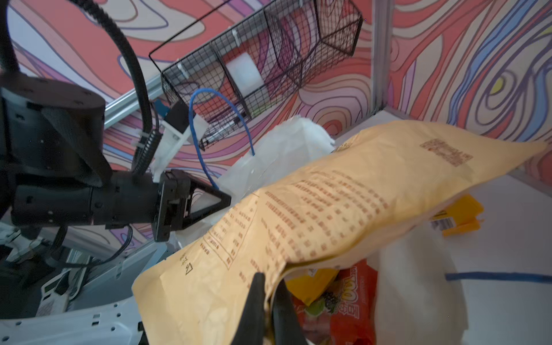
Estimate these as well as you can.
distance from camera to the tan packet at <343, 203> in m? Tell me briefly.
Depth: 0.098 meters.
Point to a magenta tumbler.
I can't answer that: there isn't a magenta tumbler in the photo.
